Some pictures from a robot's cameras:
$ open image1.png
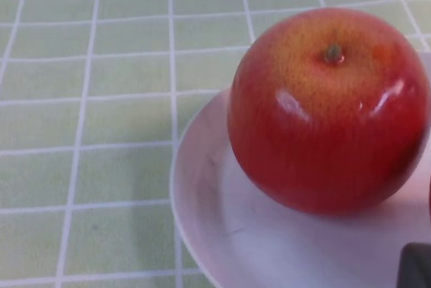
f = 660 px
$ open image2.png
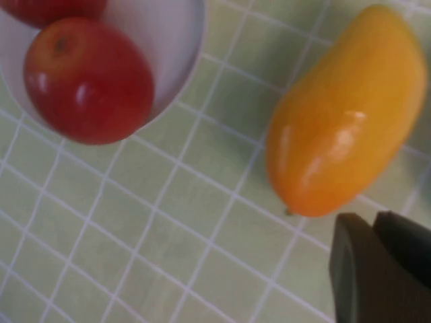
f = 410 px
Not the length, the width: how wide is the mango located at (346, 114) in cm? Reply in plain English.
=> 6.3 centimeters or so.
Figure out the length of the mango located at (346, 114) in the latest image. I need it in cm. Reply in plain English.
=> around 10.6 centimeters
